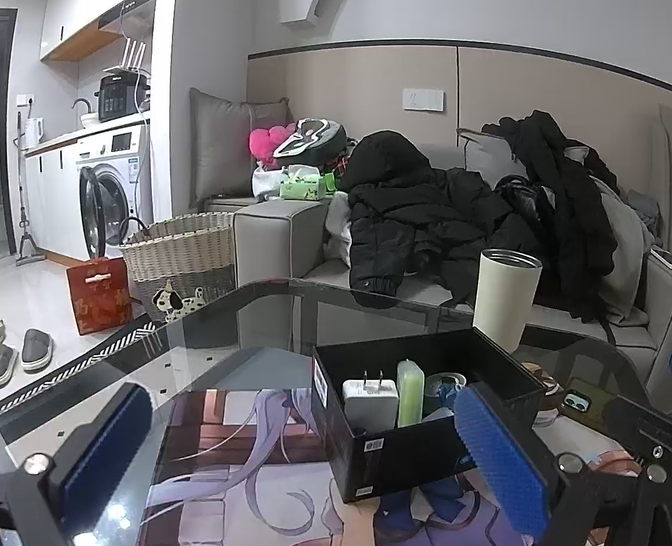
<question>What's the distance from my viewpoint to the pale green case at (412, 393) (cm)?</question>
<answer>26.3</answer>
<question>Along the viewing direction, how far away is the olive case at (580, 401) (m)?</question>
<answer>0.320</answer>
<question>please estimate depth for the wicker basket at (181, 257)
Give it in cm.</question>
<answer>108.7</answer>
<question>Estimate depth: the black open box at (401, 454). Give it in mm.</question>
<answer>225</answer>
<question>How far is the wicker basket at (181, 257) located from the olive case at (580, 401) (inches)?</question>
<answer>43.4</answer>
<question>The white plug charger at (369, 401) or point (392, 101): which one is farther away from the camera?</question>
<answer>point (392, 101)</answer>
